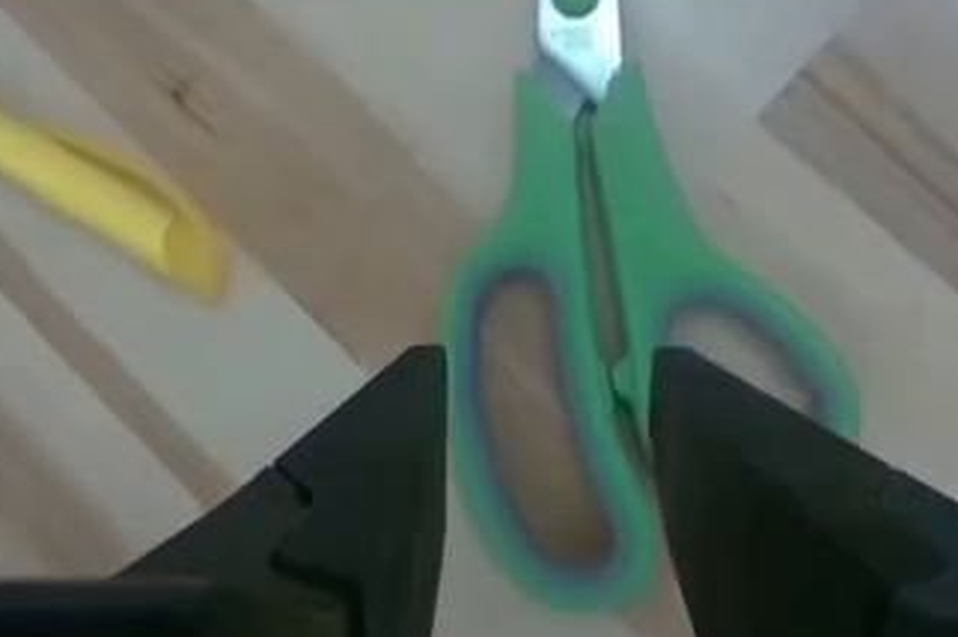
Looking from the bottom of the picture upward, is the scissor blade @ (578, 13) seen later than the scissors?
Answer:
yes
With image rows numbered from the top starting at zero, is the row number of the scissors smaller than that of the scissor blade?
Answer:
no
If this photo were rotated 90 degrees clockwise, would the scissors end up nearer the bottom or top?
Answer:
bottom
